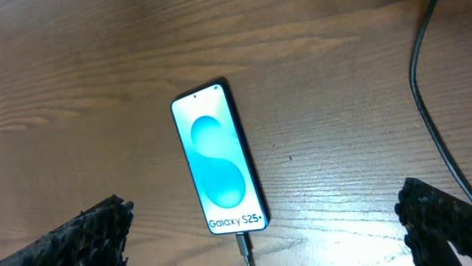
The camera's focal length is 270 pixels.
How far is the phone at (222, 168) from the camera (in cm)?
28.6
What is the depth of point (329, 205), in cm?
25.5
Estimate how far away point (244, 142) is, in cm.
28.1
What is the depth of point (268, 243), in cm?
28.5
